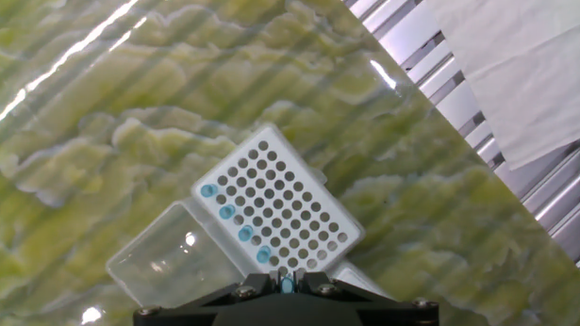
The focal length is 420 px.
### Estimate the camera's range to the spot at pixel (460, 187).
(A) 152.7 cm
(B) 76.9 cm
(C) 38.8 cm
(C) 38.8 cm

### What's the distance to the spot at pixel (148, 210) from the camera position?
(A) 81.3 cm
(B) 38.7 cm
(B) 38.7 cm

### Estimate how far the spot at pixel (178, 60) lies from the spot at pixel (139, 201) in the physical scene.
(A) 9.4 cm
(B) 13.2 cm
(B) 13.2 cm

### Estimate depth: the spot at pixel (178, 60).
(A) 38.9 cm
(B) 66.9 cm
(A) 38.9 cm

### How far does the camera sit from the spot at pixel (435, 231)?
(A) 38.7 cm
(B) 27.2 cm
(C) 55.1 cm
(A) 38.7 cm

